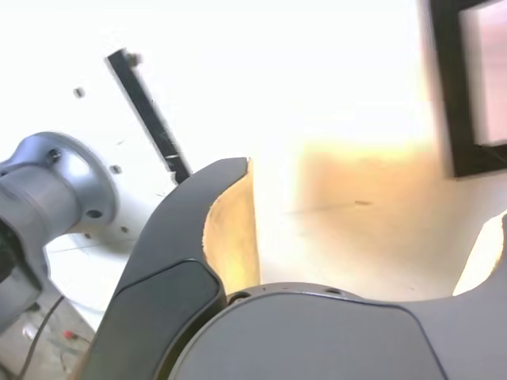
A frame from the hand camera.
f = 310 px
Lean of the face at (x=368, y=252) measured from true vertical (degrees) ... 90
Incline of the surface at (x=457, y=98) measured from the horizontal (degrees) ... 0
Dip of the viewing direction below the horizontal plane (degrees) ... 54
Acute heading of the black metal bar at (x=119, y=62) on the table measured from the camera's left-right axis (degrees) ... 66
